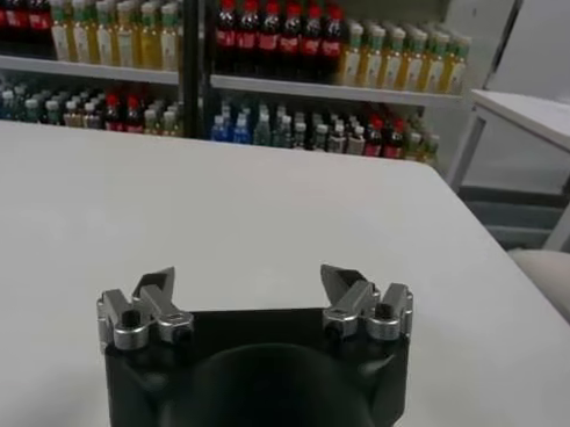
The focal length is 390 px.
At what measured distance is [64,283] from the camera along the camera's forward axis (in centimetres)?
30.5

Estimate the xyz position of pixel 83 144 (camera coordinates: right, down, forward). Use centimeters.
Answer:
(-29.2, -10.0, 53.6)

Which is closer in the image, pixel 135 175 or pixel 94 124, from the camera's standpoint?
pixel 135 175

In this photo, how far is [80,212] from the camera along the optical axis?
0.392 m

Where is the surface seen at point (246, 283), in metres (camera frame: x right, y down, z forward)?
(-0.034, 0.062, 0.336)

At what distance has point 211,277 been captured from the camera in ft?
1.101

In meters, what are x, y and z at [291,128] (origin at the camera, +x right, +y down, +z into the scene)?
(0.023, -0.316, 1.440)

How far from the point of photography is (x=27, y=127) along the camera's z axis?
565 mm

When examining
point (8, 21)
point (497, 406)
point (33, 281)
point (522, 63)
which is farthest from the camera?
point (522, 63)

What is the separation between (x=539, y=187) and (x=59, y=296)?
2.724m

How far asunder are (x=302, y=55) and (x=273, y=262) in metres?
1.111

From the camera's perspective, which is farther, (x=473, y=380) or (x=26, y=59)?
(x=26, y=59)

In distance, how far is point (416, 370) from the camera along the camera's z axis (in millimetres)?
282

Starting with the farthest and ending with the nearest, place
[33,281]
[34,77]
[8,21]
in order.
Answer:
[34,77] → [8,21] → [33,281]

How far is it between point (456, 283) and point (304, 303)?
0.155 m

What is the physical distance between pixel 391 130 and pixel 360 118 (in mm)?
146

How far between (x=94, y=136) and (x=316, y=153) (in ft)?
1.118

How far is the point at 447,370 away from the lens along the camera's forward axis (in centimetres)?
28.6

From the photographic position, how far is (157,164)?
1.671ft

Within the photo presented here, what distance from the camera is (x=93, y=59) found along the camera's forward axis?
1.268m

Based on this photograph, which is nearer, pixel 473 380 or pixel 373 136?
pixel 473 380

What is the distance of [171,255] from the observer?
0.352 m

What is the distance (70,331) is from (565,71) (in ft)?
7.748
